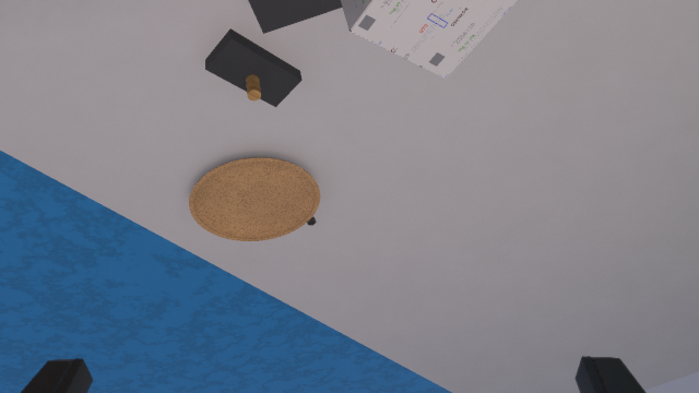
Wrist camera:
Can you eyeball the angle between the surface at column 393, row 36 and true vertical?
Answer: 90 deg
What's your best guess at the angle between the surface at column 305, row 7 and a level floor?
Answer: 0 deg
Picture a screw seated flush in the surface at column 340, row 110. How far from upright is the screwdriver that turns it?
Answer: 0 deg
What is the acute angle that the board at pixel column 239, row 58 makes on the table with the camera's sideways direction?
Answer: 43 deg
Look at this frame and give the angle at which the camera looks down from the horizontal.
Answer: 39 deg
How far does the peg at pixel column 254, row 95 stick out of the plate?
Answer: 2.0 cm
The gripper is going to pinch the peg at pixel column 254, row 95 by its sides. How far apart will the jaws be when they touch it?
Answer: 1.1 cm
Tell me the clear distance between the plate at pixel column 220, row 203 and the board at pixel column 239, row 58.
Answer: 6.8 cm
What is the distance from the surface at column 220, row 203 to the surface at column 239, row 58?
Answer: 19.7 cm
